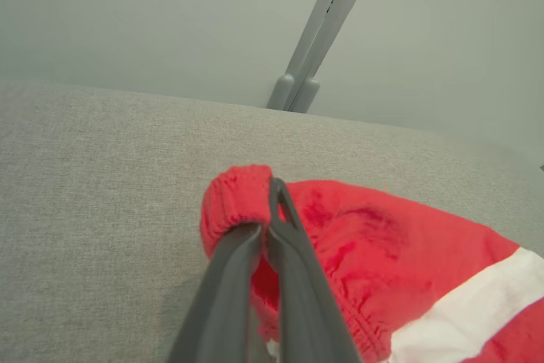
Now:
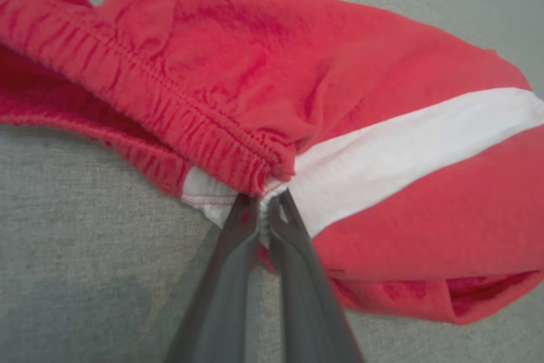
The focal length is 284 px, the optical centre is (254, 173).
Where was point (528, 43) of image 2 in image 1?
[501, 176]
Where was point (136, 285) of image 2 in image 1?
out of view
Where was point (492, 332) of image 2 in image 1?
out of view
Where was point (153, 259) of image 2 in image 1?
out of view
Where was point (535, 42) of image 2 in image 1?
[509, 171]
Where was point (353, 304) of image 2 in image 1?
out of view
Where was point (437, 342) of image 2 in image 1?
out of view
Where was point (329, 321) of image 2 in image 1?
on the gripper
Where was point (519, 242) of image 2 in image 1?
out of view
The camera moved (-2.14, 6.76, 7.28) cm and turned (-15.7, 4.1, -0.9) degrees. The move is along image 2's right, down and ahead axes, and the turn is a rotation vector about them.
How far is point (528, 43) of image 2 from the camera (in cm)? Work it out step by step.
Match in image 1: (501, 176)
Lens distortion: too large to triangulate
Estimated depth ≈ 36.3 cm
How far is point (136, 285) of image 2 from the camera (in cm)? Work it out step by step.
Match in image 1: out of view, so can't triangulate
Estimated depth ≈ 9.2 cm
